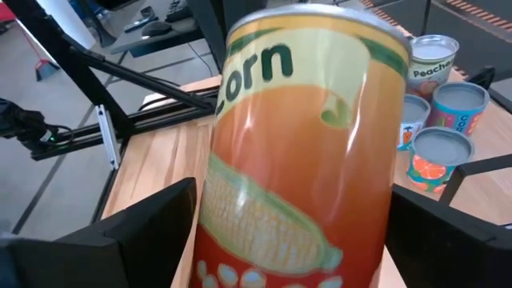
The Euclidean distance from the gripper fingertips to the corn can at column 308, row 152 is 1.7 in.
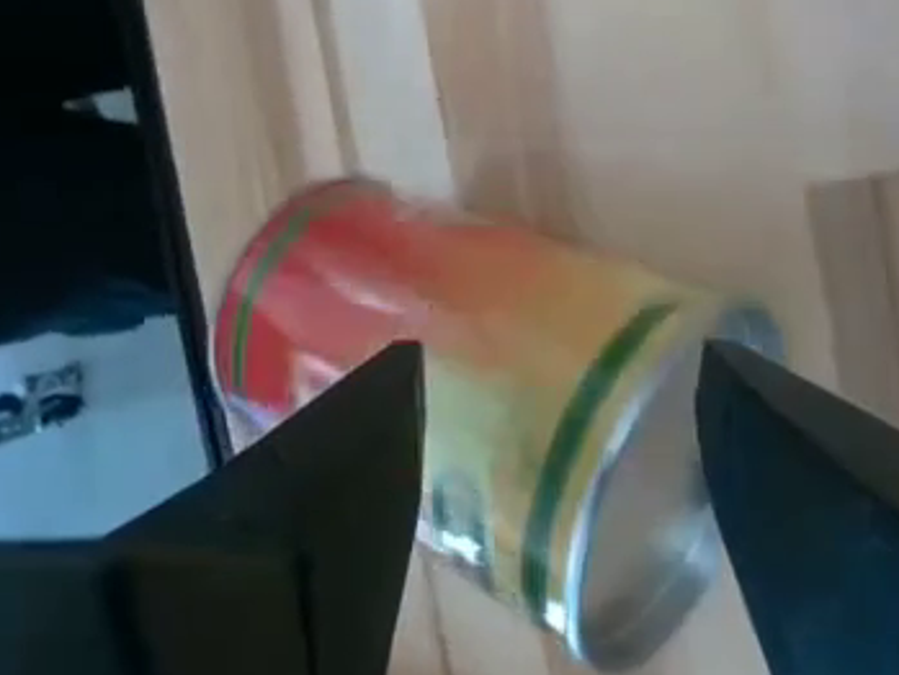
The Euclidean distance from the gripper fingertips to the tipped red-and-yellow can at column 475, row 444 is 1.3 in.
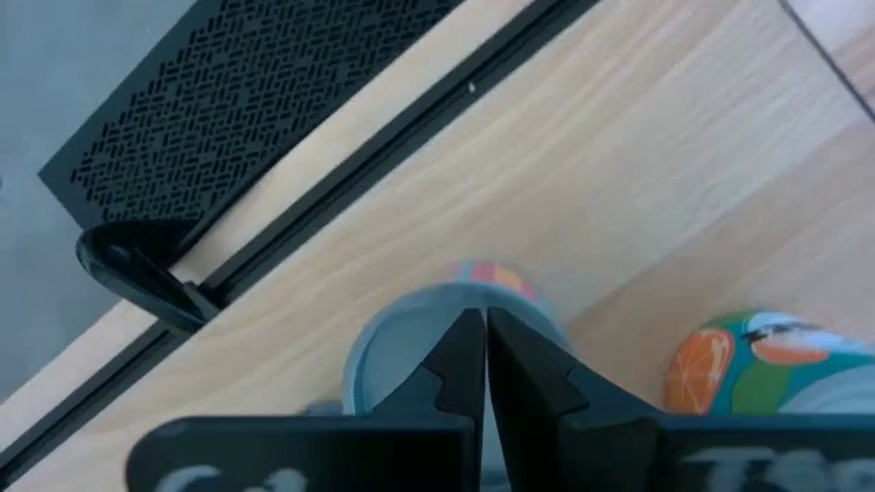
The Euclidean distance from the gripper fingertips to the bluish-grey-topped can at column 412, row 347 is 1.0 in.
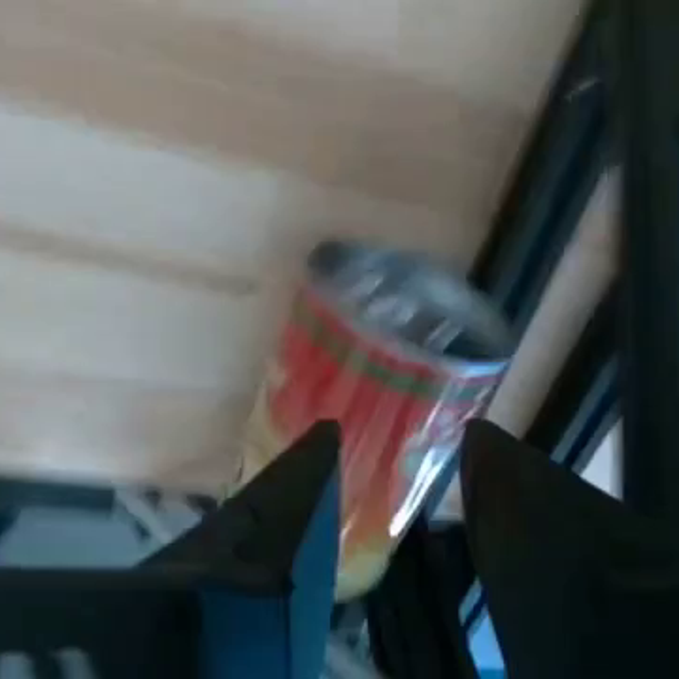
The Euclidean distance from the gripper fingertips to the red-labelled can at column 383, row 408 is 2.7 in.
